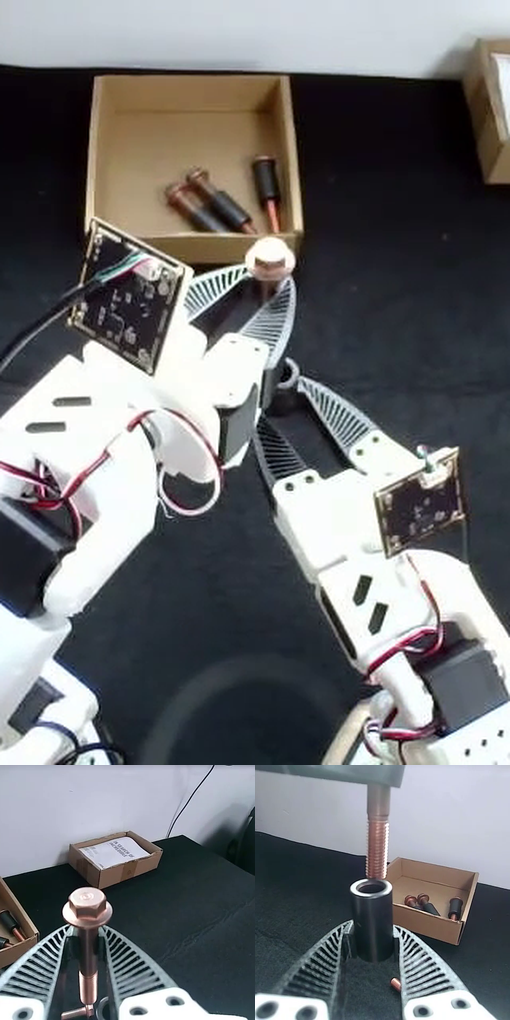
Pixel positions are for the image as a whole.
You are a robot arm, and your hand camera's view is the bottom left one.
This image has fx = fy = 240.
**Distance of the bolt at (86, 907) relative to the surface at (23, 980) in m?**
The distance is about 0.036 m.

**I want to know how far the bolt at (86, 907) is from the camera. (Unit: m)**
The bolt at (86, 907) sits about 0.101 m away.

**Report the depth value at the surface at (183, 880). (Unit: m)**
Estimated at 0.592 m.

**How long would a straight line from the surface at (183, 880) to the surface at (162, 778) be in m?**
roughly 0.247 m

